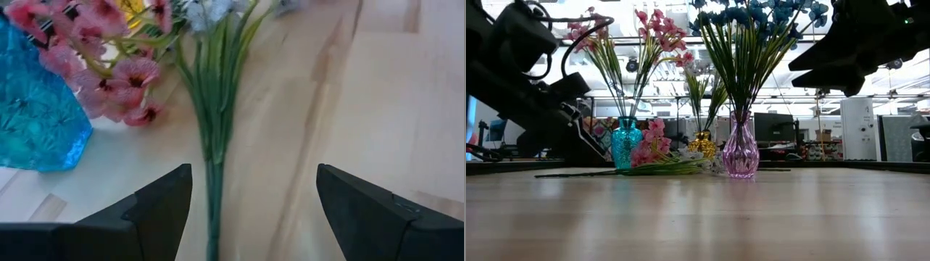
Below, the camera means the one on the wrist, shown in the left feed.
Identify whether the teal vase located at x=32, y=119 is left or right of the gripper in the image.
Left

How far in the gripper's pointing direction does the teal vase located at x=32, y=119 lie beyond the fingertips?
44 mm

